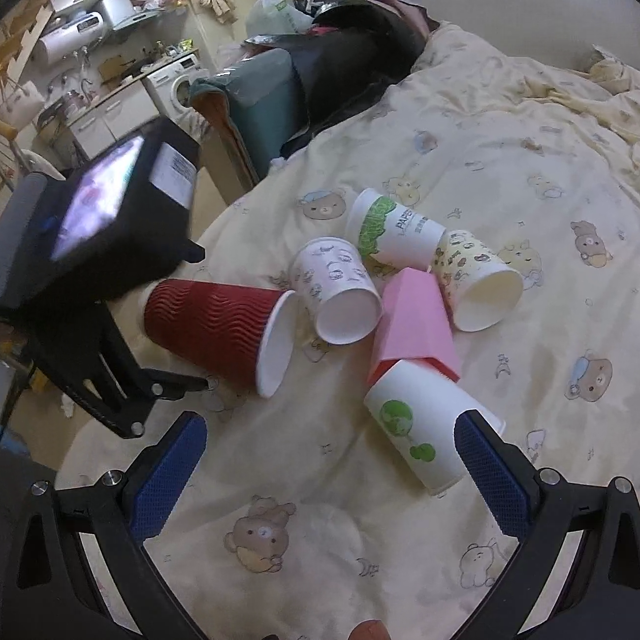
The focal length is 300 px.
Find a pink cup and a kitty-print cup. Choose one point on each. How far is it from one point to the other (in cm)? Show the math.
Pink cup: pixel (414, 330), depth ≈ 20.4 cm
Kitty-print cup: pixel (332, 281), depth ≈ 22.1 cm
Offset across the image ≈ 6.7 cm
Depth offset = 22.1 - 20.4 = 1.7 cm
Total distance = √(offset across the image² + depth offset²) = √(6.7² + 1.7²) = 6.9 cm
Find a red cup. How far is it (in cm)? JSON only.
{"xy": [237, 332], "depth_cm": 20.1}
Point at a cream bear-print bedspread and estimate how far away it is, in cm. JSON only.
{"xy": [581, 412], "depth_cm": 18.4}
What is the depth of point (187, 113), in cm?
58.0
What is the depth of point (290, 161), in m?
0.383
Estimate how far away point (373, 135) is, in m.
0.374
